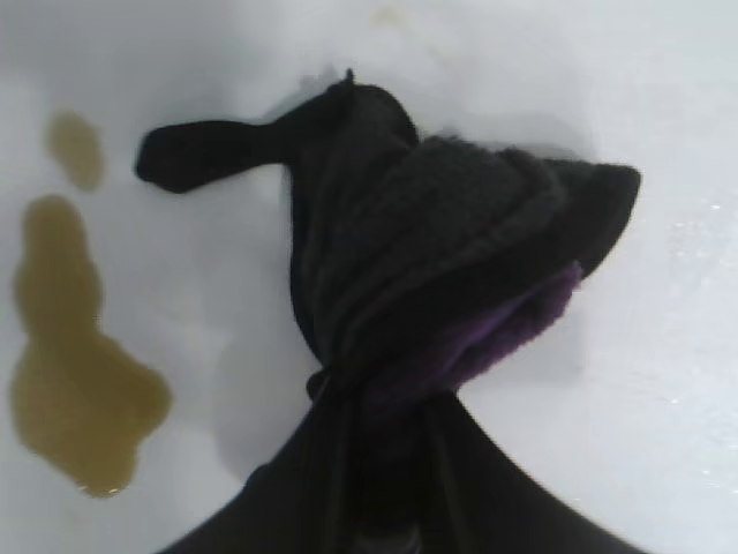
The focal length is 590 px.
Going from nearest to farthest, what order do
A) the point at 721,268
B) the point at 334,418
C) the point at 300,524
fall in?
the point at 300,524, the point at 334,418, the point at 721,268

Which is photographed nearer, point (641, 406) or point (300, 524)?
point (300, 524)

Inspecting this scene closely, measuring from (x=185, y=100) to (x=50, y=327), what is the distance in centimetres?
7.8

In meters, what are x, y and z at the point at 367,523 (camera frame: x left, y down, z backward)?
(0.001, 0.046, -0.106)

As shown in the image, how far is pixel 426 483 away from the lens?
96 mm

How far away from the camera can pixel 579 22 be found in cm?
14.0

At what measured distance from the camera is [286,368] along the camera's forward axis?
0.165 m

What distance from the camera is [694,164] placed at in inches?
5.60

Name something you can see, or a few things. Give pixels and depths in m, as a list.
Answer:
- black rag (438,266): 0.102 m

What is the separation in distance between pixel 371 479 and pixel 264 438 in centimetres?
7.4

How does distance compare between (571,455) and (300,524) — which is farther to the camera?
(571,455)

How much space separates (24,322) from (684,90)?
7.39 inches

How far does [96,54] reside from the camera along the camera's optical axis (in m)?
0.161

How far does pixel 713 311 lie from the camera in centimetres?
14.7

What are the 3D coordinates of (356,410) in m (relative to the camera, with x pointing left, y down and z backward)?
(0.003, 0.025, -0.102)

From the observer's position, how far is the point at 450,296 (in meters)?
0.101

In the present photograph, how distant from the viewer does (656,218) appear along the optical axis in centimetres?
14.6

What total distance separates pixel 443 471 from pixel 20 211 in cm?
14.9
